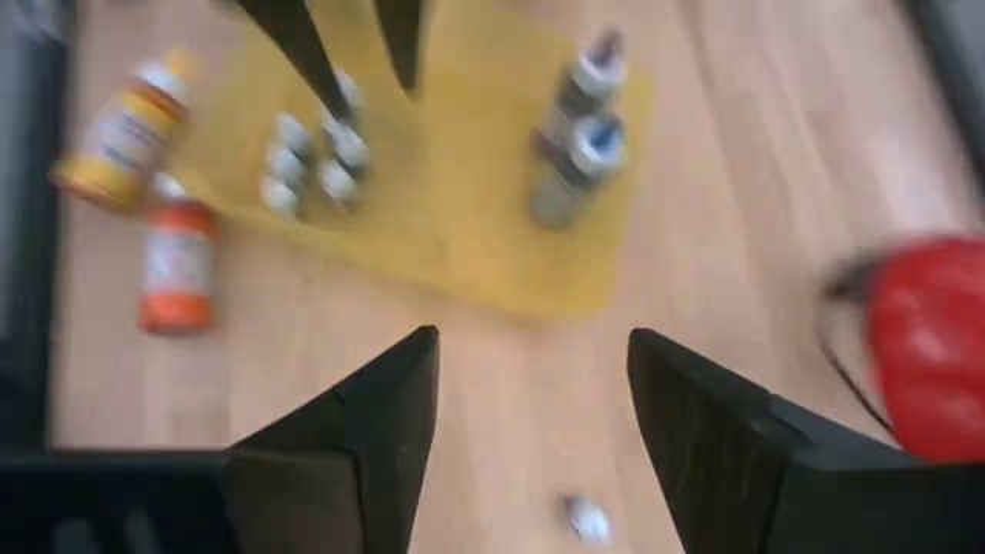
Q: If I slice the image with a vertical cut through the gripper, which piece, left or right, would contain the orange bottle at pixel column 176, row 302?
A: left
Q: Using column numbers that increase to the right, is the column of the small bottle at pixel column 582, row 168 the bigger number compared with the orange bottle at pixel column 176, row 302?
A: yes
